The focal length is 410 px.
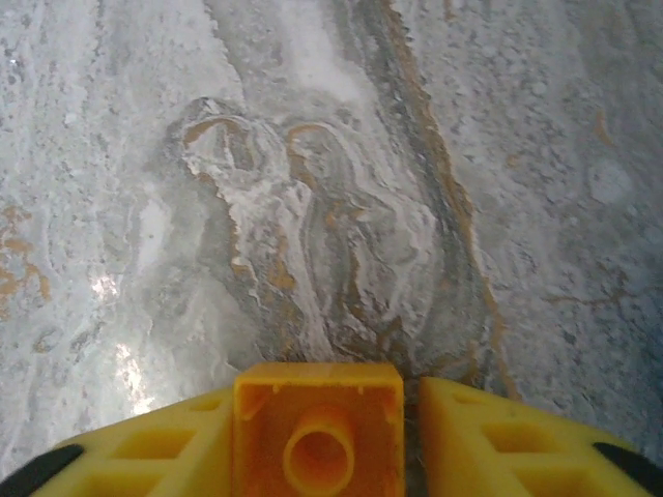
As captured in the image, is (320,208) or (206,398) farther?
(320,208)

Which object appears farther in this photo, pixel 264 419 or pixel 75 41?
pixel 75 41

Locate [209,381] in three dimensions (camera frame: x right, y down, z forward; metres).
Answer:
(-0.030, 0.032, 0.099)

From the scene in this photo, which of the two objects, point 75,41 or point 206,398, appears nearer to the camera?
point 206,398

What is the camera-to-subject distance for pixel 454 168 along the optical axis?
0.333 feet

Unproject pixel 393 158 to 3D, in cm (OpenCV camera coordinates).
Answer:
(1.5, -2.3, 10.3)

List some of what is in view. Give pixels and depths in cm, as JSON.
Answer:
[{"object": "orange-yellow lego", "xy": [317, 430], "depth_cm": 7.6}, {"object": "bench", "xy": [311, 156], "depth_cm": 10.4}]

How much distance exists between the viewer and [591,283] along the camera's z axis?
0.096m

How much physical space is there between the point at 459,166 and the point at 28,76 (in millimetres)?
120

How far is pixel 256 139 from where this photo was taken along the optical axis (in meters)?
0.105

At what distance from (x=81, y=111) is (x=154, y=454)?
0.298 feet

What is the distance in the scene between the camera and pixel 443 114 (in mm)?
103

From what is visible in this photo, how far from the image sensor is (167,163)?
0.106 m

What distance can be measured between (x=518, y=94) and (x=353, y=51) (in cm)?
4.4

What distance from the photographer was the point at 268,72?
107 mm

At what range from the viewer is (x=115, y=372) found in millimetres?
100

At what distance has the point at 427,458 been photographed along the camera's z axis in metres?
0.082
